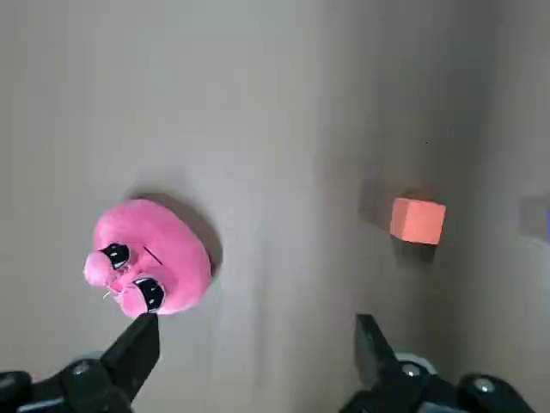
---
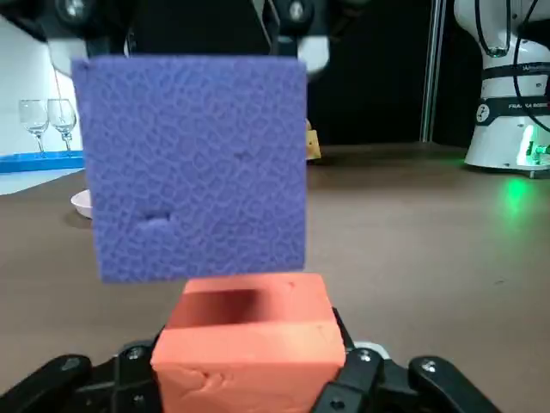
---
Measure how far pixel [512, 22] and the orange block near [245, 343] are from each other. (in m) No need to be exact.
0.81
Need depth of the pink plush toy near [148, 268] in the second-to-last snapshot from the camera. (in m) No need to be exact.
0.45
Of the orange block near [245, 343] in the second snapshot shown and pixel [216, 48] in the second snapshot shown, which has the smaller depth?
orange block near [245, 343] in the second snapshot shown
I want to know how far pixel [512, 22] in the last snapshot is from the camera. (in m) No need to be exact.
0.63
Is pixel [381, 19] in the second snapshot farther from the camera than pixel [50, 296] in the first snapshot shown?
yes
